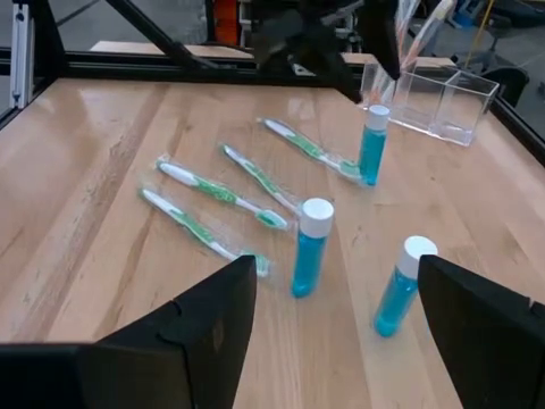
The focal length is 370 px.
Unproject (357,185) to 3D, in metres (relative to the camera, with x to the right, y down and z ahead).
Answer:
(0.100, -0.022, 0.425)

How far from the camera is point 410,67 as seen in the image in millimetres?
512

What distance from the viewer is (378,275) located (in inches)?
12.81

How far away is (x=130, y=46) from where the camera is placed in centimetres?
72.7

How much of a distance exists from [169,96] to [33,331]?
0.402m

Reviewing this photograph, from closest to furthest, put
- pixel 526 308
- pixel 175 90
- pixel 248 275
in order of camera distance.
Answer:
pixel 526 308 → pixel 248 275 → pixel 175 90

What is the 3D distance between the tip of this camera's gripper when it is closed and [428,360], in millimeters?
210

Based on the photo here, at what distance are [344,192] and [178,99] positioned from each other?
1.037 feet

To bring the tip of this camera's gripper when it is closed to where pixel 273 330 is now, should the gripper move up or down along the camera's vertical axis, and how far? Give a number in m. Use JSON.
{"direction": "down", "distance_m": 0.079}

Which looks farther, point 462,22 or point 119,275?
point 462,22

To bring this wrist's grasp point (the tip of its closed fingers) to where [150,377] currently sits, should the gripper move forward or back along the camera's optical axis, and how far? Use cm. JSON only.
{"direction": "back", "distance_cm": 5.9}

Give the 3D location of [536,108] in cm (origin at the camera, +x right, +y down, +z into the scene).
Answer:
(199.1, -72.5, 258.5)

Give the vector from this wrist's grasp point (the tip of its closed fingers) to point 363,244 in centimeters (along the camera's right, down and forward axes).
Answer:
(7.1, 2.1, 24.6)

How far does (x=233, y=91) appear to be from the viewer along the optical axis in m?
0.607

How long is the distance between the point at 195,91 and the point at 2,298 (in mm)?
405

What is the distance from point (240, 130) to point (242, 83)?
152mm

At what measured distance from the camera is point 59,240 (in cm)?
35.4

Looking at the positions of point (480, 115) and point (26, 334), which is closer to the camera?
point (26, 334)

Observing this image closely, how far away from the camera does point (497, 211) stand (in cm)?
39.4

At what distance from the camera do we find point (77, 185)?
41.5 centimetres

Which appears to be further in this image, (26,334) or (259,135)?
(259,135)

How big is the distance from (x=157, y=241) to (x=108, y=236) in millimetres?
46

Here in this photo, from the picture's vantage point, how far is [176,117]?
53.5 centimetres

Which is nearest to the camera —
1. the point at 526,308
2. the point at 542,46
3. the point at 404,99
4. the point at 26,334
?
the point at 526,308

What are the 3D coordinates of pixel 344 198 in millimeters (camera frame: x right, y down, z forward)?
(82, -7, 406)

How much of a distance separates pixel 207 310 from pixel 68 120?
0.538 metres

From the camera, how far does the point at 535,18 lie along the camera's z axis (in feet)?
8.157
